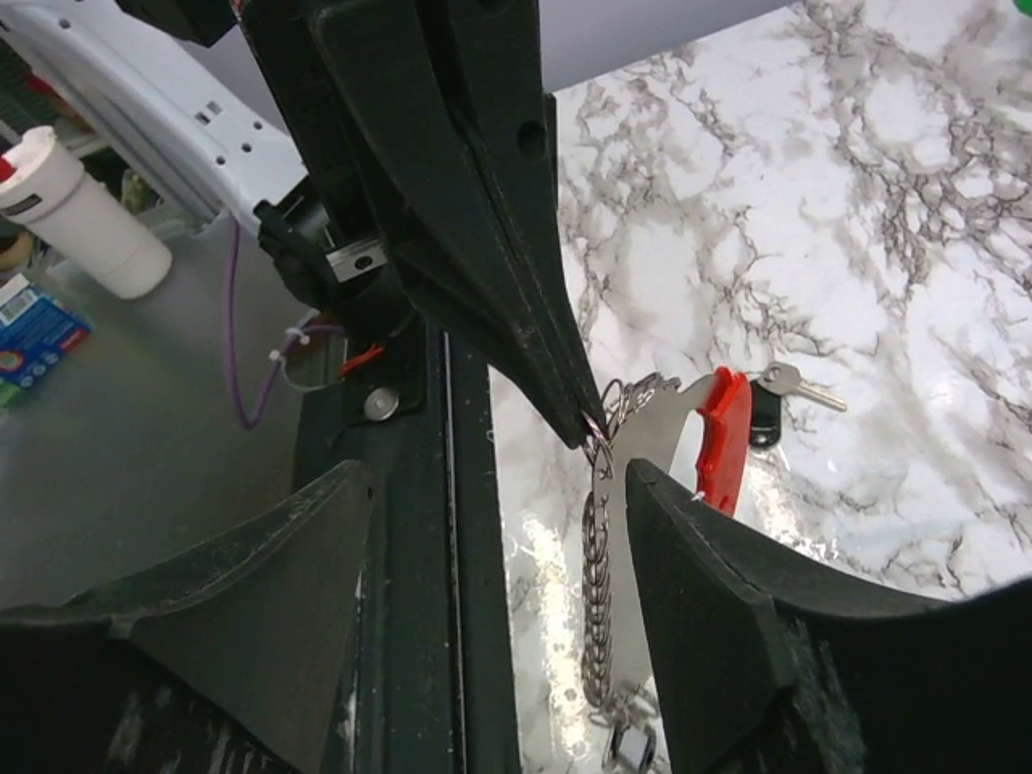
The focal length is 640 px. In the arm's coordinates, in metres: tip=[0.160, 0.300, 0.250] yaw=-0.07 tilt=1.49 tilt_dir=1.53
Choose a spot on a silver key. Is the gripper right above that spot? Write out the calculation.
Silver key: pixel (782, 378)
Spot straight below the gripper: (643, 675)
Gap right in the image ≈ 0.108 m
Gap up in the image ≈ 0.165 m
Image right, in the arm's axes = (cos(yaw), sin(yaw)) = (cos(-0.07), sin(-0.07)) = (0.998, -0.070)
Image up, in the arm's axes = (-sin(yaw), cos(yaw)) = (0.070, 0.998)
Move = gap right × image right + gap up × image up = 0.108 × (0.998, -0.070) + 0.165 × (0.070, 0.998) = (0.119, 0.157) m
New position = tip + move = (0.160, 0.300) + (0.119, 0.157) = (0.279, 0.457) m
Distance to move = √(0.119² + 0.157²) = 0.197 m
Lined up (within 0.02 m)? 0.197 ≥ 0.02, so no
